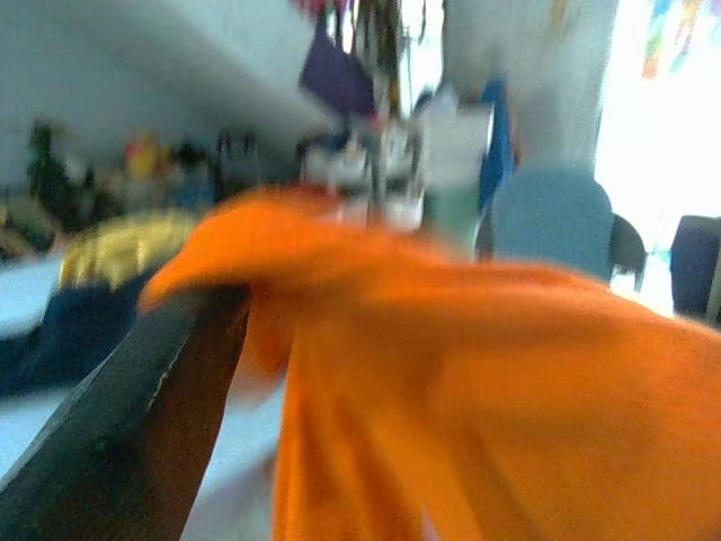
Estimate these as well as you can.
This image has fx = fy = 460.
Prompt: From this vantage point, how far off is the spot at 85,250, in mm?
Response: Approx. 542 millimeters

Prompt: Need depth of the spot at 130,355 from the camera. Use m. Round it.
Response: Approx. 0.06 meters

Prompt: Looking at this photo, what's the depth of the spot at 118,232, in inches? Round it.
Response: Approx. 22 inches

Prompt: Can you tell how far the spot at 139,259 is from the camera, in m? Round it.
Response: Approx. 0.55 meters

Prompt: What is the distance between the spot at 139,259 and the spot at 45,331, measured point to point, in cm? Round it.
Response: Approx. 16 centimeters

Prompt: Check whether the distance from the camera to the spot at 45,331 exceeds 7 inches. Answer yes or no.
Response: Yes

